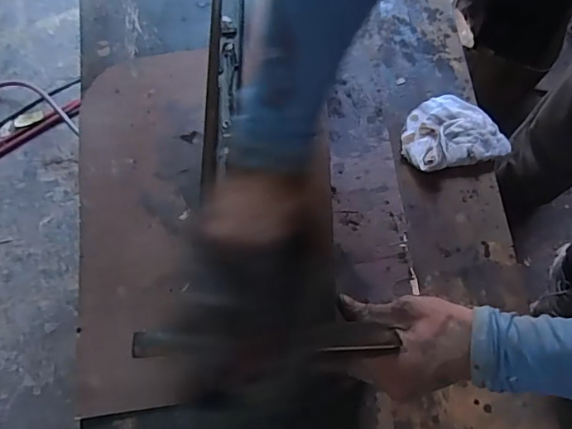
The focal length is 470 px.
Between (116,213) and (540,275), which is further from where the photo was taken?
(540,275)

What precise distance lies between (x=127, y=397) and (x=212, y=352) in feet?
1.284

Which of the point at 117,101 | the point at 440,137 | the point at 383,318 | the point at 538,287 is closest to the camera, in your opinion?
the point at 383,318

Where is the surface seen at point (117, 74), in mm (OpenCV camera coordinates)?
(-273, -232, 799)

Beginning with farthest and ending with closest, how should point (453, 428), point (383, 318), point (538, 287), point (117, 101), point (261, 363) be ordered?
point (538, 287) > point (117, 101) > point (453, 428) > point (383, 318) > point (261, 363)

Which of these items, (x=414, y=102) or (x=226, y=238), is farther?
(x=414, y=102)

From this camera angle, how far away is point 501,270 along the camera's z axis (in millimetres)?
666

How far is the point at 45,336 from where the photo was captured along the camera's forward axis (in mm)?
1131

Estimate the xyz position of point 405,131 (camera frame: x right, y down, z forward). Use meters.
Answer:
(0.193, -0.134, 0.732)

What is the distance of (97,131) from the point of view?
30.14 inches

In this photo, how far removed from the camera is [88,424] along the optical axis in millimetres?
660

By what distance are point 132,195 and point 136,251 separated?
0.088m

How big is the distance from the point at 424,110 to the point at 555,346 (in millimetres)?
485

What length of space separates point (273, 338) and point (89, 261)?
46.9 centimetres

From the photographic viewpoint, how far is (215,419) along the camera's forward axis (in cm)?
65.9

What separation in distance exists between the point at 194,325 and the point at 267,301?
0.053 meters

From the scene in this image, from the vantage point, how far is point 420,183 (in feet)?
2.356

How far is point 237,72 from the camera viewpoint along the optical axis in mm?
475

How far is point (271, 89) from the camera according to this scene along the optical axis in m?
0.338

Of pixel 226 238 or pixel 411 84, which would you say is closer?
pixel 226 238

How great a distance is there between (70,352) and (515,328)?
3.391 feet

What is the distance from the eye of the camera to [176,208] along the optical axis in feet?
2.404

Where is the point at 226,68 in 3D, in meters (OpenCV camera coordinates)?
(-0.058, -0.147, 0.476)
